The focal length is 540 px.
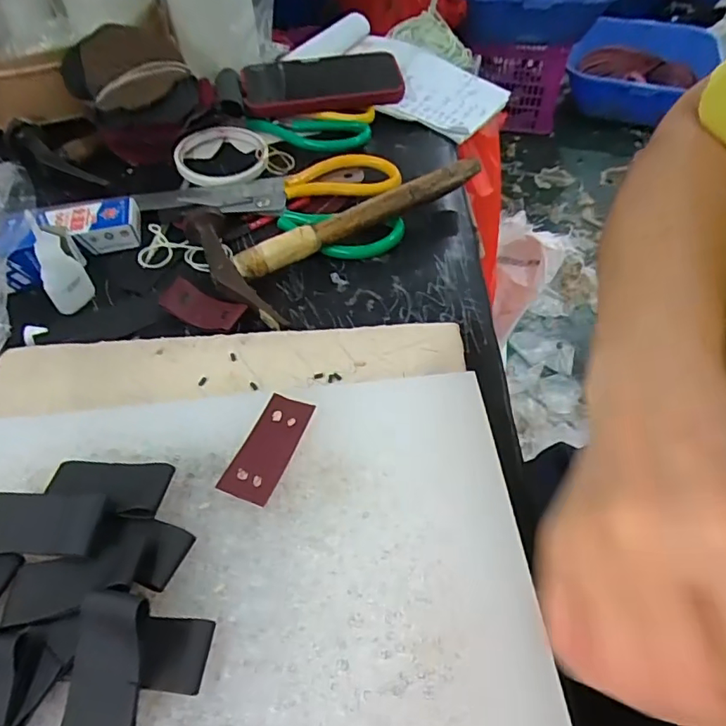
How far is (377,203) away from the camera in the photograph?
17.08 inches

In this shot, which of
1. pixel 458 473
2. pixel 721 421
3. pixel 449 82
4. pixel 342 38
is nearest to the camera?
pixel 721 421

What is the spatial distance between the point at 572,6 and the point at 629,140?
62.0 cm

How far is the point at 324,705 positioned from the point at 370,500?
8.6cm

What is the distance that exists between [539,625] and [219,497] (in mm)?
153

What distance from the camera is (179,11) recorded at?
1.884ft

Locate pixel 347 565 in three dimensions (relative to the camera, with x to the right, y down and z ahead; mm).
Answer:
(-7, 91, 242)

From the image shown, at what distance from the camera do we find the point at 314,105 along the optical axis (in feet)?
1.809

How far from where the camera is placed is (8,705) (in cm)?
20.1

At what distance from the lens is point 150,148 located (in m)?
0.520

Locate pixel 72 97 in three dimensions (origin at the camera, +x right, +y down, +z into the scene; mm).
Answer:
(-278, -254, 517)

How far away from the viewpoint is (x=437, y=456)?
0.895 feet

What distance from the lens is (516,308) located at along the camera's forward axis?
1.017m

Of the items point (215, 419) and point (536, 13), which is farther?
point (536, 13)

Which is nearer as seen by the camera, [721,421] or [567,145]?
[721,421]

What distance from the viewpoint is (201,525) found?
255mm

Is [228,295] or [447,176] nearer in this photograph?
[228,295]

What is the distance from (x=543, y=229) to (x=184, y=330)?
2.841 ft

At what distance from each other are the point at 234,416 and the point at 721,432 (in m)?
0.219

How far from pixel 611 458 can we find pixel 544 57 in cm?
226.4

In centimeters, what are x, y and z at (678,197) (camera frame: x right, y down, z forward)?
(16.6, -8.7, 28.4)

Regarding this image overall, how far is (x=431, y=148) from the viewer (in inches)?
21.67

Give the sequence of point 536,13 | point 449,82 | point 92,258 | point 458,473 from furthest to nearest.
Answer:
point 536,13 > point 449,82 > point 92,258 > point 458,473
